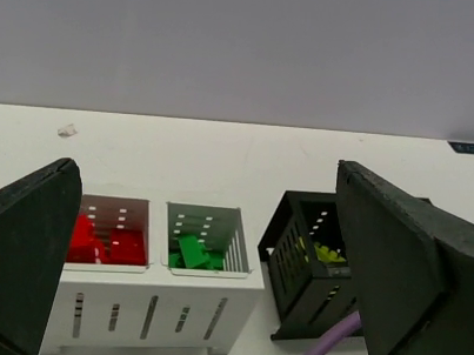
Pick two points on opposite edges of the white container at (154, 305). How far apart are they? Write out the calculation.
Actual span ≈ 14.2 cm
Edge pixels: (149, 347), (163, 203)
Span in the image = sqrt((163 - 149)^2 + (347 - 203)^2) = 145 px
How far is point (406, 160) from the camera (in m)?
0.827
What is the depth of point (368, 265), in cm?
11.4
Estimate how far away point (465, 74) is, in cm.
80.9
